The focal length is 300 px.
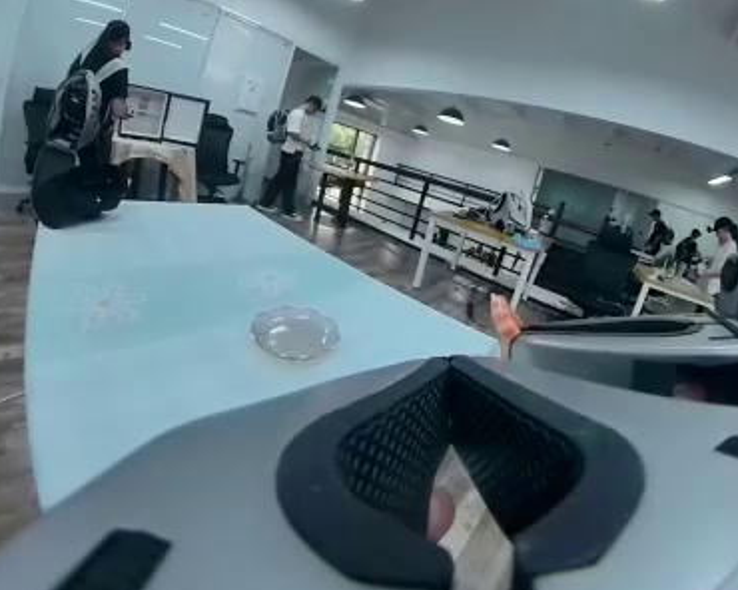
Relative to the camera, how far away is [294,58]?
10.551 ft

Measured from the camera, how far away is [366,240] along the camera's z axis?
3.72 meters

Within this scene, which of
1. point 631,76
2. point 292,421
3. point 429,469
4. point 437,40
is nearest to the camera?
point 292,421

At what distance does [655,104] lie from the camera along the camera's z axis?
1598 mm

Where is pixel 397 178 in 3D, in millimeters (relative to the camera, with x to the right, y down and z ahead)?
(363, -1600, 3945)

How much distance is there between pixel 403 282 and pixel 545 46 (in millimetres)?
2875

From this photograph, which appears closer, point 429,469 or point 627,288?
point 429,469

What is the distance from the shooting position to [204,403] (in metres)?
0.42

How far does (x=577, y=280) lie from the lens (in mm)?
2442

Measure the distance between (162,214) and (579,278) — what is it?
305.8 centimetres

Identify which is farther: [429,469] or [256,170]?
[256,170]

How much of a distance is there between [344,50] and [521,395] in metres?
4.77

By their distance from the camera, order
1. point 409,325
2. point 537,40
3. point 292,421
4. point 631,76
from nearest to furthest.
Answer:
point 292,421 < point 409,325 < point 631,76 < point 537,40

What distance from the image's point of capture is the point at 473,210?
255.3cm

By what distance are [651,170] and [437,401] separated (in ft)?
14.72

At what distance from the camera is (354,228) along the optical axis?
4024mm

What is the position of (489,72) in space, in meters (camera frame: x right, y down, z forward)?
(1.237, -2.396, 2.495)

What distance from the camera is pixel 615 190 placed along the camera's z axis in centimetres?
291.4

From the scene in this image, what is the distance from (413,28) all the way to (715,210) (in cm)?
470.4

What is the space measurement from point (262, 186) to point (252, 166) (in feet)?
1.00

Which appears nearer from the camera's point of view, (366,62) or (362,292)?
(362,292)

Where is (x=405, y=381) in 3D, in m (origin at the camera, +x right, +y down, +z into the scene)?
(0.011, 0.027, 0.096)

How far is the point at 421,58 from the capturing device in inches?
114.28
